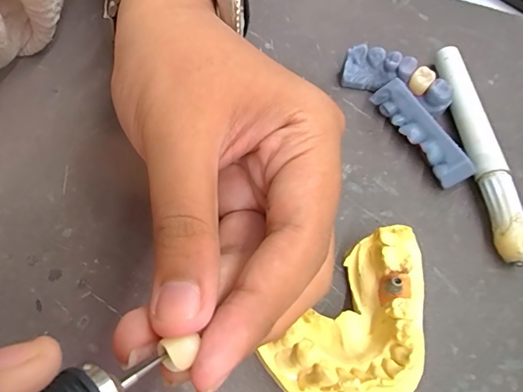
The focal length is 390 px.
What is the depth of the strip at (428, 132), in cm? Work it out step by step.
Edges: (384, 85), (463, 180)
Actual span ~ 5.4 cm
Apparent span = sqrt((463 - 384)**2 + (180 - 85)**2) = 124 px
Depth = focal length * actual span / apparent span = 390 * 5.4 / 124 = 17.0 cm
